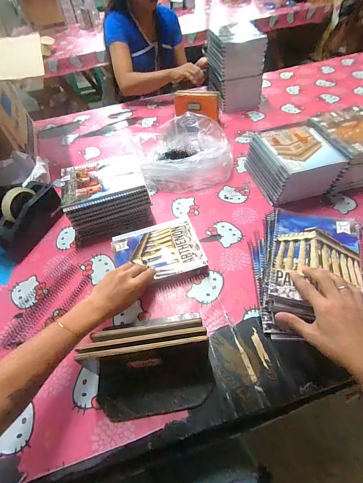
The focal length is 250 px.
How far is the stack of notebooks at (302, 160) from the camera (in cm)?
67.6
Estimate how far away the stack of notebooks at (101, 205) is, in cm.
65.7
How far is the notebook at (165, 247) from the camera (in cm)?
59.3
